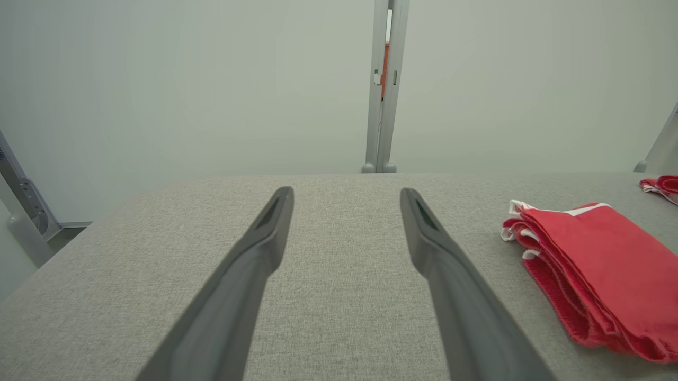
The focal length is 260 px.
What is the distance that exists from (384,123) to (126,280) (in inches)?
25.13

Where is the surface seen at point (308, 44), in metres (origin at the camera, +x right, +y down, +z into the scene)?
(-0.074, -0.328, 0.611)

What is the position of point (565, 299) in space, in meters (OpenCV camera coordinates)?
(0.193, 0.100, 0.212)

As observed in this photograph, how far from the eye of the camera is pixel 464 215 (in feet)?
1.077

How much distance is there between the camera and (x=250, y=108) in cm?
67.0

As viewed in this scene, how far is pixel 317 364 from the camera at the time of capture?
0.593ft

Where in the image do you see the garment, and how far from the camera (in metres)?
(598,264), 0.204 metres

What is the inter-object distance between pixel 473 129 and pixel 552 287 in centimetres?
61.3

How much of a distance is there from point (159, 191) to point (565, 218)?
533mm

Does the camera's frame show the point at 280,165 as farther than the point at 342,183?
Yes

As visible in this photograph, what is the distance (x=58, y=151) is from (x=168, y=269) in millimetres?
747

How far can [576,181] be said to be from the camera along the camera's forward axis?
17.04 inches

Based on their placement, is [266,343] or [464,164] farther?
[464,164]

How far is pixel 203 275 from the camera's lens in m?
0.246

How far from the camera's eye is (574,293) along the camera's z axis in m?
0.204

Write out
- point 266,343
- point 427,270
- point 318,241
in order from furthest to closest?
point 318,241, point 266,343, point 427,270

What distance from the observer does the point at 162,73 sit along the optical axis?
61.0 cm

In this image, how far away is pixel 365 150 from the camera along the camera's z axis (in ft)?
2.475
